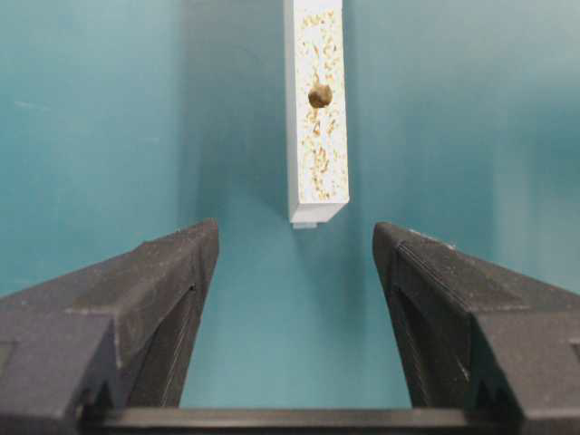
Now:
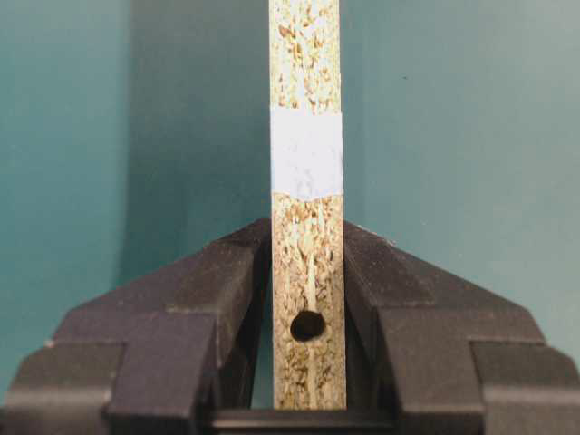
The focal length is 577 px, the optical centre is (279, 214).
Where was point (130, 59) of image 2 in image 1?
out of view
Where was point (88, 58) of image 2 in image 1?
out of view
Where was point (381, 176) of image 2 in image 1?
[369, 48]
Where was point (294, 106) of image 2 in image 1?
out of view
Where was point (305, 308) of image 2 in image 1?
[318, 80]
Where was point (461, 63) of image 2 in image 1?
out of view
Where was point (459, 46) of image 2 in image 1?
out of view
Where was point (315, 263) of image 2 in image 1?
[324, 50]
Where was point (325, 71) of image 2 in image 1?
out of view
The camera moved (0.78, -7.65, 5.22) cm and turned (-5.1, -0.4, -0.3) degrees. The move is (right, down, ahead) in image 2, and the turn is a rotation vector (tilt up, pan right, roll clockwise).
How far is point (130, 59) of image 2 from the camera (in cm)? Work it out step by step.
Same point in image 1: out of view, so can't triangulate
Depth ≈ 17.3 cm
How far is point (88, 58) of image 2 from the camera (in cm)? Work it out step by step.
Same point in image 1: out of view, so can't triangulate
Depth ≈ 17.3 cm
